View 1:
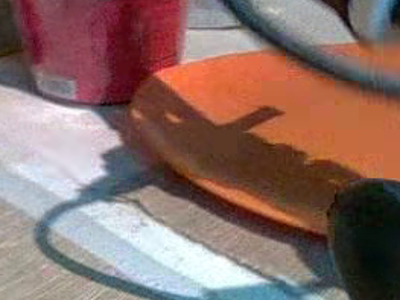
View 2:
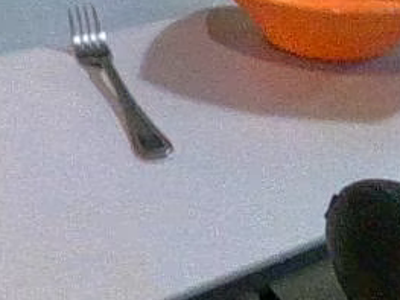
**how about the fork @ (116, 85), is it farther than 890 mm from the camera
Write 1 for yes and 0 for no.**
0

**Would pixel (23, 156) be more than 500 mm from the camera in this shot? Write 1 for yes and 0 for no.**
0

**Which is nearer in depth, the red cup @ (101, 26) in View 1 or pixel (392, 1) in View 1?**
Pixel (392, 1) in View 1

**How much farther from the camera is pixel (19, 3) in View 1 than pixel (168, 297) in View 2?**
112 mm

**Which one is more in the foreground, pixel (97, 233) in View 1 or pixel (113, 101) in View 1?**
Pixel (97, 233) in View 1

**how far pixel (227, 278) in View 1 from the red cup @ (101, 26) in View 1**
Approx. 183 mm

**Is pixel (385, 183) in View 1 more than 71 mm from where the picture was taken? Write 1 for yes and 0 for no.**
1

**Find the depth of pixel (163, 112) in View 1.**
Approx. 343 mm

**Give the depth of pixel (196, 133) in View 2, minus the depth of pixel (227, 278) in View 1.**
109 mm

